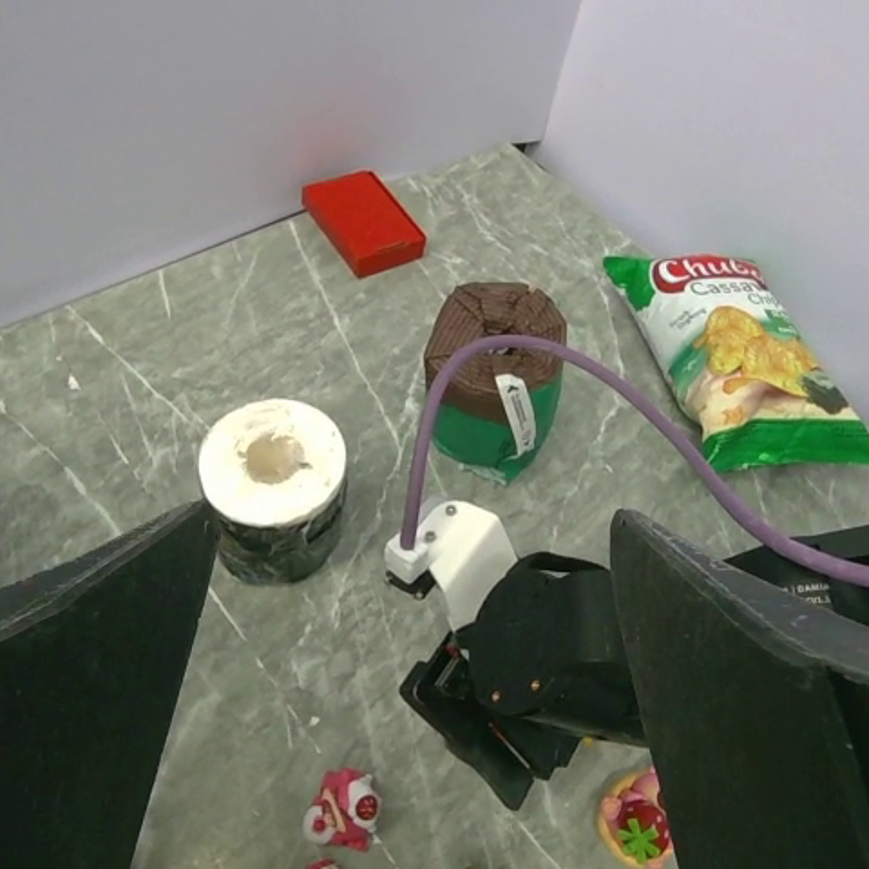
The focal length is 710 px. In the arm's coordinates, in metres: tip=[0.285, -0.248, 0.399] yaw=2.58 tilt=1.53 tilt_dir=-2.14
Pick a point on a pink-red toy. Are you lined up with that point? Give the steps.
Pink-red toy: at (341, 815)
Where the gripper would land if it went straight down: (344, 809)
Error right in the picture ≈ -0.001 m
Error up in the picture ≈ -0.002 m
Picture right, in the arm's axes = (cos(yaw), sin(yaw)) = (cos(2.58), sin(2.58)) = (-0.846, 0.533)
Picture up, in the arm's axes = (-sin(yaw), cos(yaw)) = (-0.533, -0.846)
Move = error right × picture right + error up × picture up = -0.001 × (-0.846, 0.533) + (-0.002) × (-0.533, -0.846) = (0.002, 0.001) m
Target = tip + move = (0.285, -0.248) + (0.002, 0.001) = (0.287, -0.247) m
Length of the move = √(0.002² + 0.001²) = 0.002 m
Lined up (within 0.02 m)? 0.002 < 0.02, so yes
